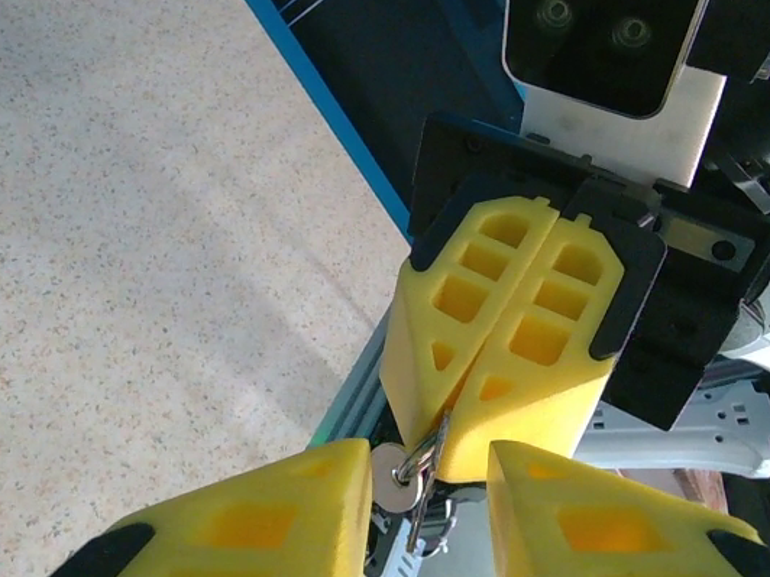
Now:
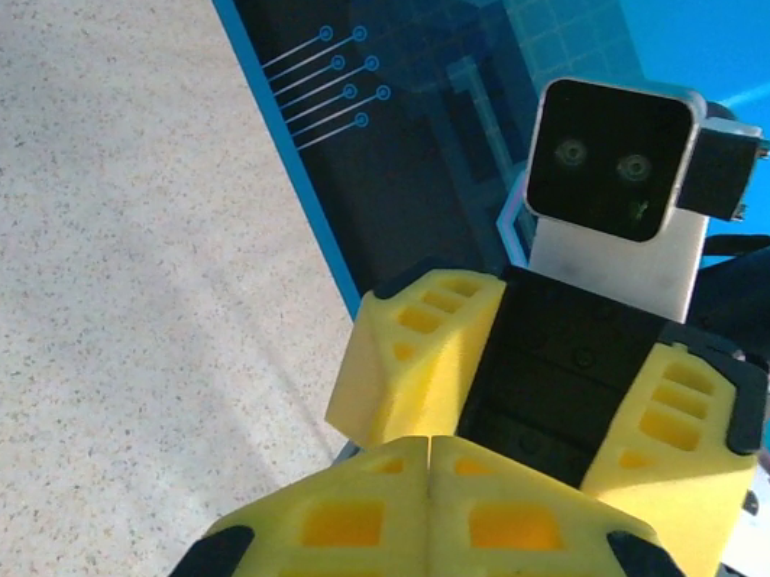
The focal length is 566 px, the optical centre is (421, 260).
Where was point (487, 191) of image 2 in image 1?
[491, 36]
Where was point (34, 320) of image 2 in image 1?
[50, 242]
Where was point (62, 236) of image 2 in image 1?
[57, 159]
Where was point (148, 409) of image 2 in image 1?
[180, 308]
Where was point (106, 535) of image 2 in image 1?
[166, 418]
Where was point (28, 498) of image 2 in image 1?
[87, 396]
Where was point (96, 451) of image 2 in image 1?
[139, 350]
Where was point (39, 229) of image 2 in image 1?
[32, 155]
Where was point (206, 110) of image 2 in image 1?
[178, 1]
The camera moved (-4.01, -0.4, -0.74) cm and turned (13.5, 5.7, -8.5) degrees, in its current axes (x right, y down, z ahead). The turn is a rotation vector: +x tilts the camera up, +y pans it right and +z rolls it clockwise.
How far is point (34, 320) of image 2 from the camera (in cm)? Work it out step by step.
Match in image 1: (50, 242)
Lens distortion: small
With the camera's turn undone = (50, 242) rotated by (-13.5, -5.7, 8.5) degrees = (-43, 316)
Parallax in x = -43 - 34 = -77 px
Pixels from centre = -43 - 421 = -464 px
Depth = (focal length * move right - pixels from centre * move ahead) / parallax = (566 * (-4.01) - (-464) * (-0.74)) / (-77) = (-2269.66 - 343.36) / (-77) = -2613.02 / (-77) = 33.9 cm
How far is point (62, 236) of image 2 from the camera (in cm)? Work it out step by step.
Match in image 1: (57, 159)
Lens distortion: small
With the camera's turn undone = (57, 159) rotated by (-13.5, -5.7, 8.5) degrees = (-7, 232)
Parallax in x = -7 - 62 = -69 px
Pixels from centre = -7 - 421 = -428 px
Depth = (focal length * move right - pixels from centre * move ahead) / parallax = (566 * (-4.01) - (-428) * (-0.74)) / (-69) = (-2269.66 - 316.72) / (-69) = -2586.38 / (-69) = 37.5 cm
